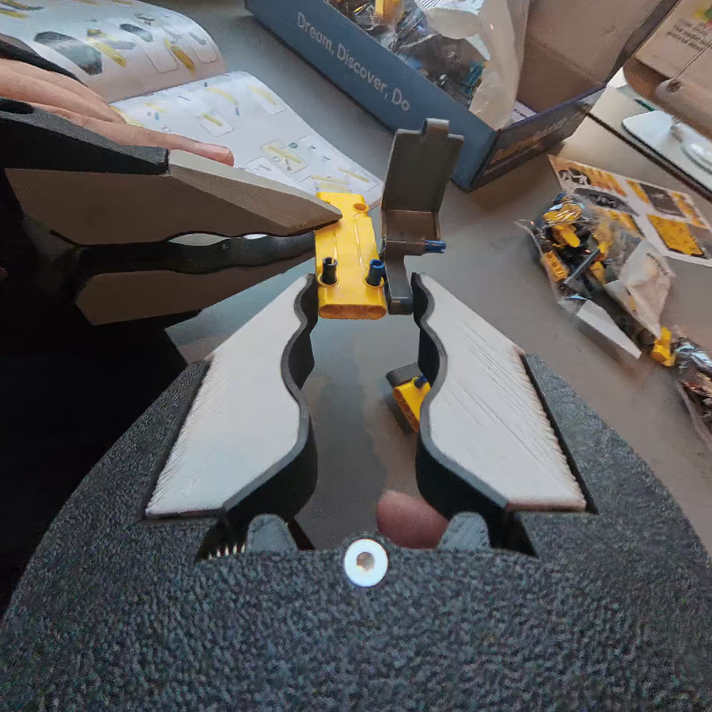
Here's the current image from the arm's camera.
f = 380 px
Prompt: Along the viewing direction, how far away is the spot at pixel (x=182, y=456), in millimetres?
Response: 73 mm

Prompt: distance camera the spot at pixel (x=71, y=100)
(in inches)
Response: 5.3 in

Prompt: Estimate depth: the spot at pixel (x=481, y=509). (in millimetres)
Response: 68 mm

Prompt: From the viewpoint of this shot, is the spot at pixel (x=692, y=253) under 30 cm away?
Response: no

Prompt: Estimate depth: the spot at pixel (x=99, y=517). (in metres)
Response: 0.065 m

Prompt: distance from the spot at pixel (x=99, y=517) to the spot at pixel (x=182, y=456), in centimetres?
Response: 1.4 cm

